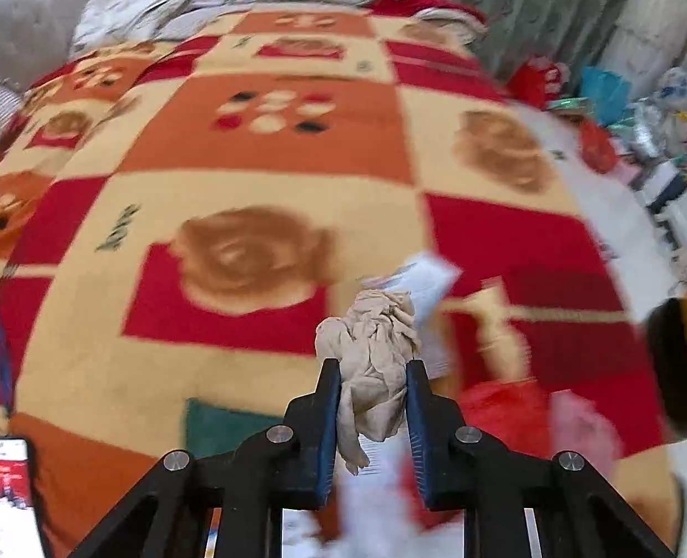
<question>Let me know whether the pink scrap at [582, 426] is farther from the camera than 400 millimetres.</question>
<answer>No.</answer>
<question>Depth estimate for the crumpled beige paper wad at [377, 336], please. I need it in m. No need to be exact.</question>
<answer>0.12 metres.</answer>
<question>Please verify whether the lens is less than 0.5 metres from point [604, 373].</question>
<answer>Yes.</answer>
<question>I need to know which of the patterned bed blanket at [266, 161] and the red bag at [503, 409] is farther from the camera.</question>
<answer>The patterned bed blanket.</answer>
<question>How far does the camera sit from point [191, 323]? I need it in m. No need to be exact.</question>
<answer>0.23 metres.</answer>
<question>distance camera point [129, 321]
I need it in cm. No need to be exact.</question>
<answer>22 centimetres.</answer>
